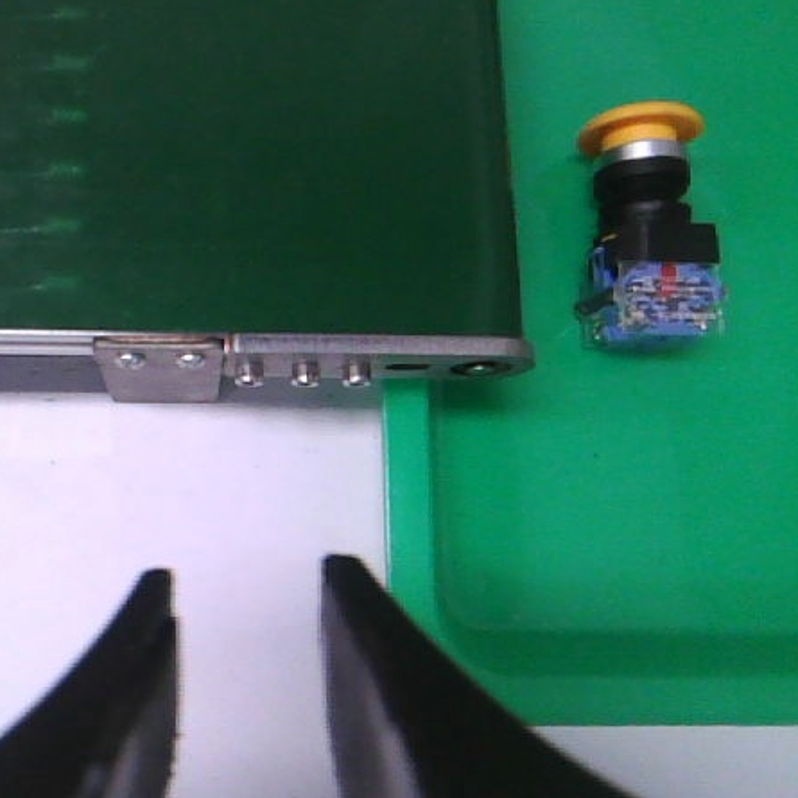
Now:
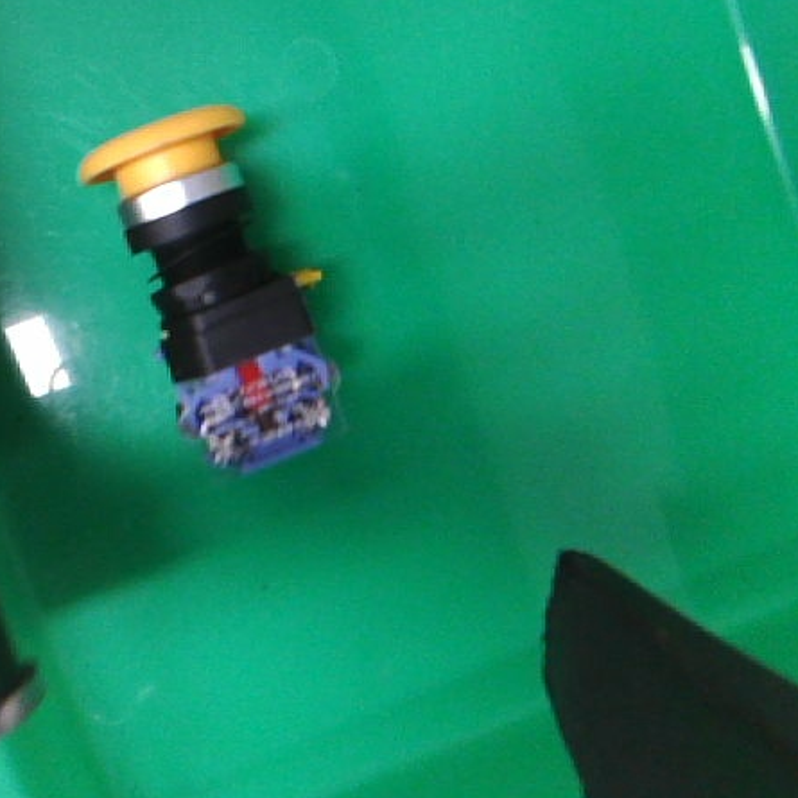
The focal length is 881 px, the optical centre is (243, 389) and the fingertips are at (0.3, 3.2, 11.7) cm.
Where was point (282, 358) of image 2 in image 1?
[693, 270]
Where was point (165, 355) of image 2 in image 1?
[608, 246]
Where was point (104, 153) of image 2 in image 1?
[609, 113]
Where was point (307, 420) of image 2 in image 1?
[694, 320]
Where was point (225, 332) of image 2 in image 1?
[661, 240]
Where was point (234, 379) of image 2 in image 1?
[659, 270]
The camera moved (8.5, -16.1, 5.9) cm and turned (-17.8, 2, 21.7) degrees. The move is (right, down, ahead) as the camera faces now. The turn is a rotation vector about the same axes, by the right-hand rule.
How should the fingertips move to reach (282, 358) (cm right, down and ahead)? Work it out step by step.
In image 1: (693, 270)
Lens distortion: small
With the camera's turn undone = (693, 270) rotated by (17.8, -2, -21.7) degrees = (571, -199)
Shift in y = -199 - 358 = -557 px
Pixels from centre = -199 - 389 = -588 px
Depth = (focal length * move down - pixels from centre * move ahead) / shift = (881 * (-16.1) - (-588) * 5.9) / (-557) = (-14184.1 - (-3469.2)) / (-557) = -10714.9 / (-557) = 19.2 cm
Right of the camera = (x - centre x) * depth / focal length = (282 - 243) * 19.2 / 881 = 0.8 cm
Down from the camera = (y - centre y) * depth / focal length = (358 - 389) * 19.2 / 881 = -0.7 cm
Offset = (right, down, depth) - fingertips = (0.8, -0.7, 19.2) - (0.3, 3.2, 11.7) = (0.5, -3.9, 7.5) cm
Between the fingers? no
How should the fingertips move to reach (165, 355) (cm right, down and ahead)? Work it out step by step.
In image 1: (608, 246)
Lens distortion: small
With the camera's turn undone = (608, 246) rotated by (17.8, -2, -21.7) degrees = (476, -191)
Shift in y = -191 - 355 = -546 px
Pixels from centre = -191 - 389 = -580 px
Depth = (focal length * move down - pixels from centre * move ahead) / shift = (881 * (-16.1) - (-580) * 5.9) / (-546) = (-14184.1 - (-3422)) / (-546) = -10762.1 / (-546) = 19.7 cm
Right of the camera = (x - centre x) * depth / focal length = (165 - 243) * 19.7 / 881 = -1.7 cm
Down from the camera = (y - centre y) * depth / focal length = (355 - 389) * 19.7 / 881 = -0.8 cm
Offset = (right, down, depth) - fingertips = (-1.7, -0.8, 19.7) - (0.3, 3.2, 11.7) = (-2.0, -4.0, 8.0) cm
Between the fingers? no
